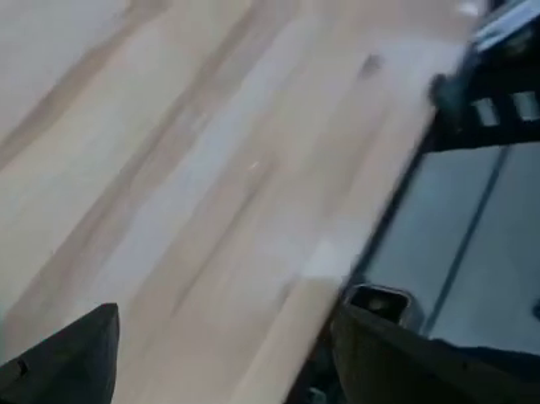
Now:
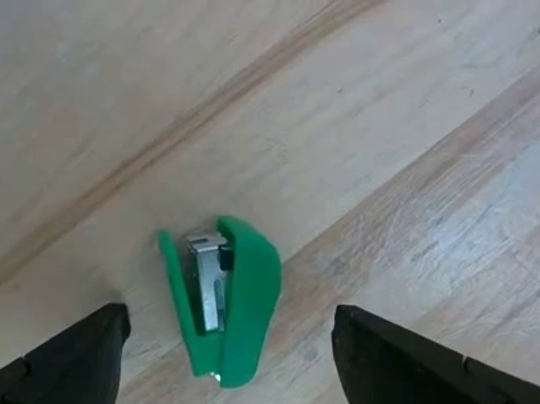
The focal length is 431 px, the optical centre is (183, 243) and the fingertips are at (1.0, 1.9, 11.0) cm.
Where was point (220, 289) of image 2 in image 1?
out of view
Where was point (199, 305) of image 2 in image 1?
out of view
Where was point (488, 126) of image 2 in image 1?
[110, 201]
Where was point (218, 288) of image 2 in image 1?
out of view
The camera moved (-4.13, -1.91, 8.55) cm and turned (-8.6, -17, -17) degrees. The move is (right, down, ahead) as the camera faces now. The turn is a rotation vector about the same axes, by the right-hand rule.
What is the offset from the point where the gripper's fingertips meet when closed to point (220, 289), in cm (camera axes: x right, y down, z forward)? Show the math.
Match in image 1: out of view, so can't triangulate
Depth by eye ≈ 9.5 cm
Right of the camera = (x - centre x) × depth / focal length = (220 - 183) × 9.5 / 431 = 0.8 cm
Down from the camera = (y - centre y) × depth / focal length = (289 - 243) × 9.5 / 431 = 1.0 cm
From the fingertips = (right, down, depth) - fingertips = (0.8, 1.0, 9.5) - (1.0, 1.9, 11.0) = (-0.2, -0.9, -1.5) cm
Between the fingers? maybe
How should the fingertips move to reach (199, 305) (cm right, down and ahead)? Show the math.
Match in image 1: out of view, so can't triangulate
Depth by eye ≈ 9.8 cm
Right of the camera = (x - centre x) × depth / focal length = (199 - 183) × 9.8 / 431 = 0.4 cm
Down from the camera = (y - centre y) × depth / focal length = (305 - 243) × 9.8 / 431 = 1.4 cm
From the fingertips = (right, down, depth) - fingertips = (0.4, 1.4, 9.8) - (1.0, 1.9, 11.0) = (-0.6, -0.5, -1.2) cm
Between the fingers? yes
